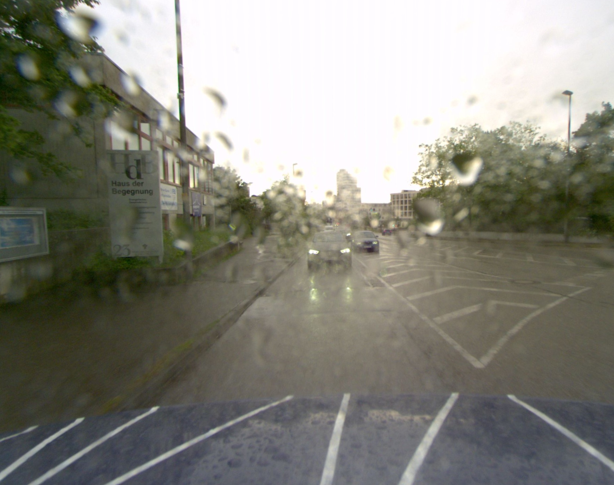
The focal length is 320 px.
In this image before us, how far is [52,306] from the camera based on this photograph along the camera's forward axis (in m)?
7.65

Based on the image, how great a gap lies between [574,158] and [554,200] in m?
4.31

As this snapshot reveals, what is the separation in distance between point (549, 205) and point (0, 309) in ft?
95.8

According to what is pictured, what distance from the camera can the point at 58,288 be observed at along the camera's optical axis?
8.80 metres

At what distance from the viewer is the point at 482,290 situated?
7.55 metres

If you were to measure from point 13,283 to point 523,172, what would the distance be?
121ft

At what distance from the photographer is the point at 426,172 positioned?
47208mm

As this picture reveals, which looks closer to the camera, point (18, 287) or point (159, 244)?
point (18, 287)

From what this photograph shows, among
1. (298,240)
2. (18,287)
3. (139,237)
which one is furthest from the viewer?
(298,240)

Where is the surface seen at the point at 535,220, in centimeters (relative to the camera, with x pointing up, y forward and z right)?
(205, 2710, 2129)

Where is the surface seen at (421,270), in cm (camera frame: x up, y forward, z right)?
(-106, 1168, 440)

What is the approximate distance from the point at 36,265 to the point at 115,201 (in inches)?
93.3

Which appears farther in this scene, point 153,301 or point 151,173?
point 151,173

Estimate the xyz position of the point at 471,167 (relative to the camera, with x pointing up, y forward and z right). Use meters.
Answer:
(8.52, 33.86, 18.87)

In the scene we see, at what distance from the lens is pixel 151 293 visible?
8.81 m

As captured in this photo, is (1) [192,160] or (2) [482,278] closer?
(2) [482,278]

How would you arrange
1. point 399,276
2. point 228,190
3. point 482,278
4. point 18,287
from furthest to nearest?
1. point 228,190
2. point 399,276
3. point 482,278
4. point 18,287

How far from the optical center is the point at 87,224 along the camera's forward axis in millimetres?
10619

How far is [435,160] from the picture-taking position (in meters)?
48.3

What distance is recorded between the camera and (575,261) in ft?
38.7

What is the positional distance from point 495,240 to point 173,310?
28.5 m

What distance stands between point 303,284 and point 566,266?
30.9 ft

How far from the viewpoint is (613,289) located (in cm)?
664
